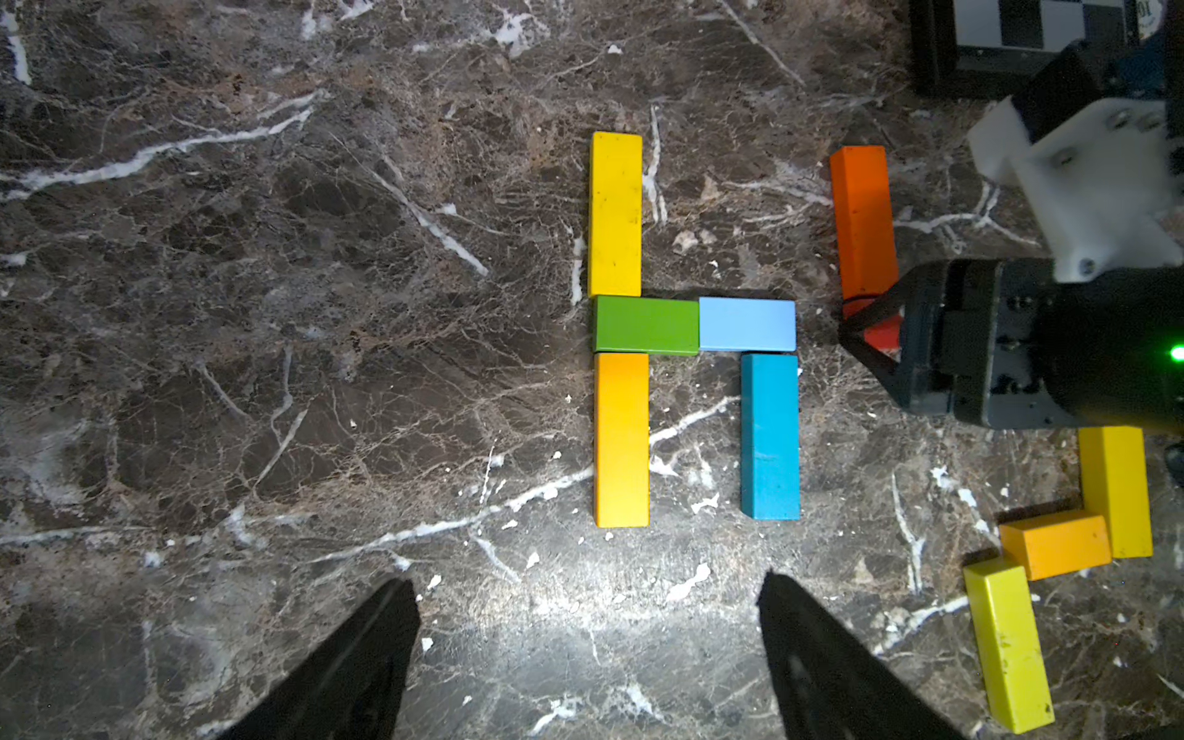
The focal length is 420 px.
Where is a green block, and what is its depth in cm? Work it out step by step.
Position in the image: (639, 325)
Edge pixels: (595, 323), (699, 328)
Apparent span = √((699 − 595)² + (328 − 323)²) = 104 px
True span ≈ 6.0 cm
Distance = focal length × true span ÷ apparent span = 420 × 6.0 ÷ 104 = 24.2 cm
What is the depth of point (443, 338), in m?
0.239
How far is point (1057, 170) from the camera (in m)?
0.166
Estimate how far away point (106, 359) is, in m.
0.218
